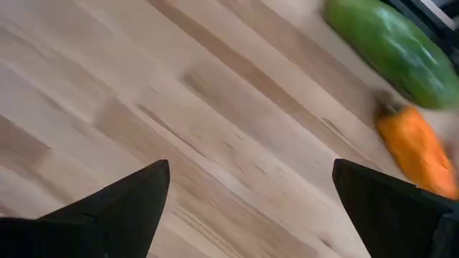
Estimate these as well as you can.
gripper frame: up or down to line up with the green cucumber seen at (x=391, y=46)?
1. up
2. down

1.

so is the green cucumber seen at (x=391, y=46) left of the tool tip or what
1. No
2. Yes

1.

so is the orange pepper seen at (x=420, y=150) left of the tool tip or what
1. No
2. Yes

1.

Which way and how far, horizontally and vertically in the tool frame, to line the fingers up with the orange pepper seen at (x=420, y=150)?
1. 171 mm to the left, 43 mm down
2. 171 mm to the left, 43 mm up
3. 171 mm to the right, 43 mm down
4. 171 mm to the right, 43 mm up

3.

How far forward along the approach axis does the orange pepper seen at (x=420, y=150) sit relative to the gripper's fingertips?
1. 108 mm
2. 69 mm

1.

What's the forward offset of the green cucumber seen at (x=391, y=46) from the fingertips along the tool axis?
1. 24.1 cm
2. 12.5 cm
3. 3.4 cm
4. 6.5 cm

2.

